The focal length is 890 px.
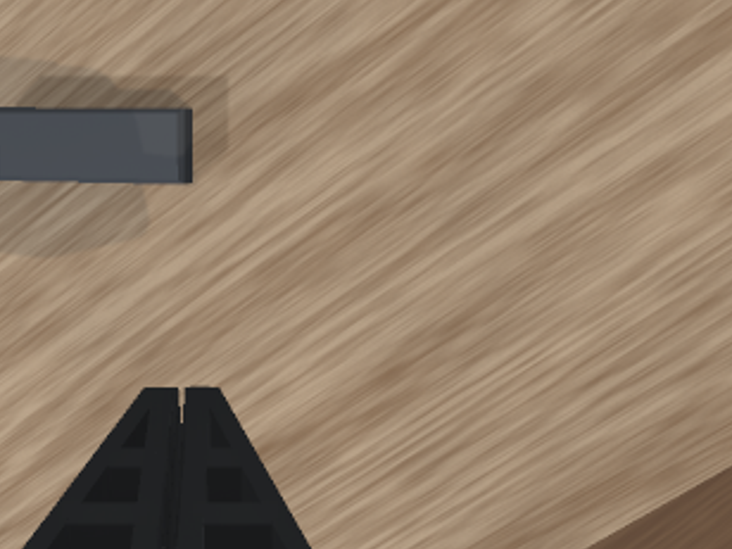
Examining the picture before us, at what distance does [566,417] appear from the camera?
0.24 metres

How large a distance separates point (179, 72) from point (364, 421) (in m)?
0.10

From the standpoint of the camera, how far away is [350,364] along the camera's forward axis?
0.782 feet

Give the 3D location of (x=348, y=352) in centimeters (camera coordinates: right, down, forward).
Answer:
(-0.5, 2.1, 23.8)

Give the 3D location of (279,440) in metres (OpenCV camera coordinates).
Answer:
(-0.024, 0.045, 0.243)

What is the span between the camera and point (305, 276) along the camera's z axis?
0.772 ft

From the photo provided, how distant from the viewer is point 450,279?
0.765ft

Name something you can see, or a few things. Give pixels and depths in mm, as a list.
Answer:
- block (93, 143): 222 mm

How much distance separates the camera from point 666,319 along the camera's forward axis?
232 millimetres

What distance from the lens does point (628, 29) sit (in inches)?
8.69

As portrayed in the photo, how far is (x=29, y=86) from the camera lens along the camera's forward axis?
0.758ft

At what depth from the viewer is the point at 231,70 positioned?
0.746 ft
